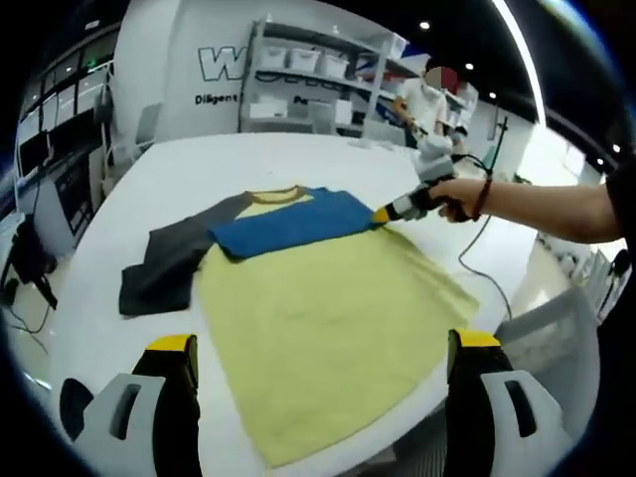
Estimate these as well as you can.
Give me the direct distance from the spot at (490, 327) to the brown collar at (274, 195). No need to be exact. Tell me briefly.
Just about 479 millimeters.
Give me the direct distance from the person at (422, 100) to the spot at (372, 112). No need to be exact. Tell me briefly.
Just about 1063 millimeters.
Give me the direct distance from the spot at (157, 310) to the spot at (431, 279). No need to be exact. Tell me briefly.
Just about 394 millimeters.
